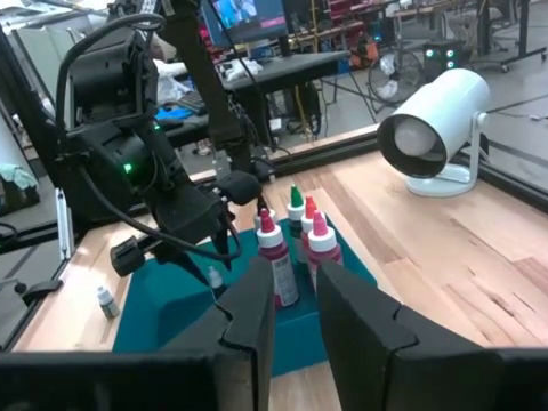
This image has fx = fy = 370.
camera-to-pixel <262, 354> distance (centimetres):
6.9
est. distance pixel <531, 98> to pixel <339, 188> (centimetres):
342.8
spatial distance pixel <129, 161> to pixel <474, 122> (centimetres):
47.0
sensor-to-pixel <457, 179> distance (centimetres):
58.9
